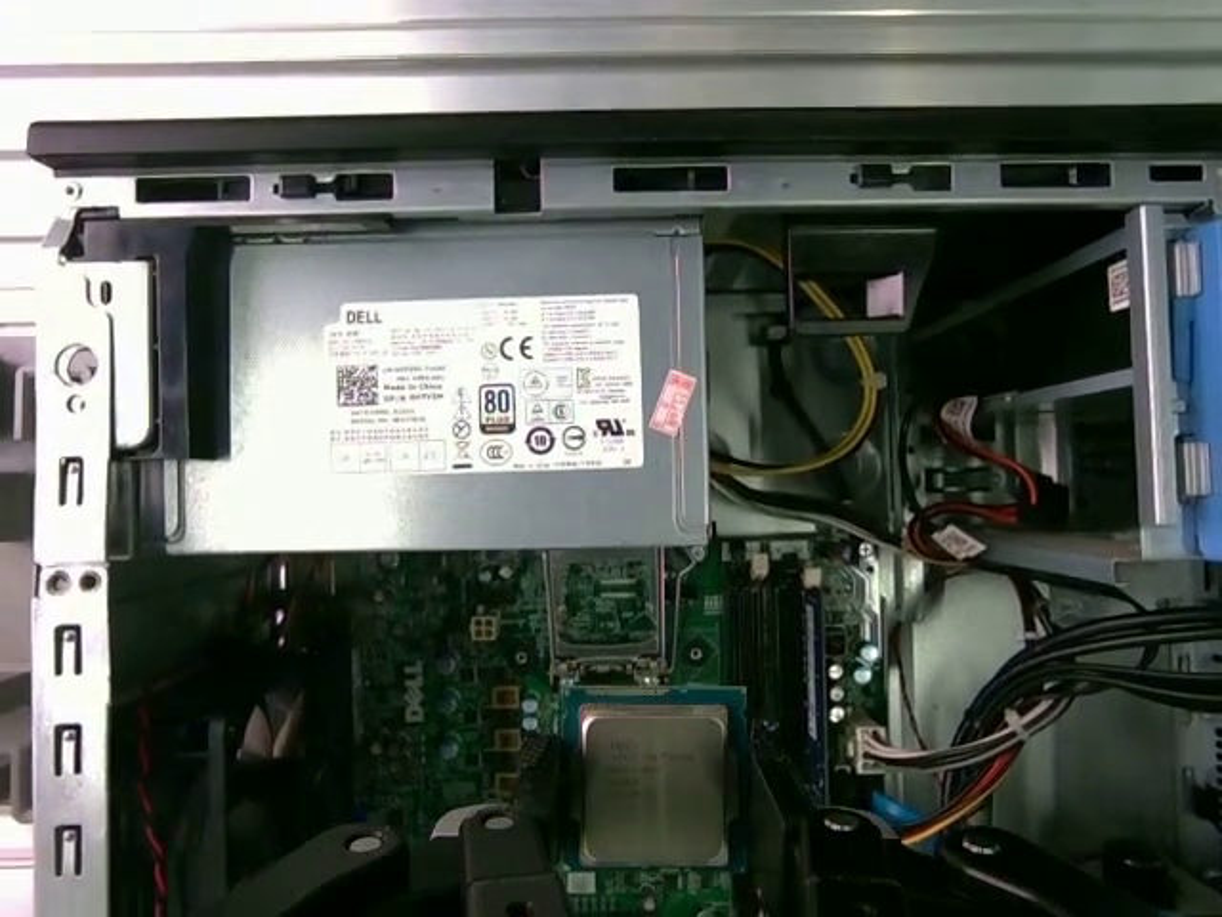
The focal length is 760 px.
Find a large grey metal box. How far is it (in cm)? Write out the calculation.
Location: (294, 488)
Opposite edges: (432, 229), (439, 548)
Apparent size = √((439 − 432)² + (548 − 229)²) = 319 px
Actual size ≈ 7.8 cm
Depth = focal length × actual size ÷ apparent size = 760 × 7.8 ÷ 319 = 18.6 cm
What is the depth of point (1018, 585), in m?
0.29
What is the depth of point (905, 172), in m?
0.18
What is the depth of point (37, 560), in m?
0.17
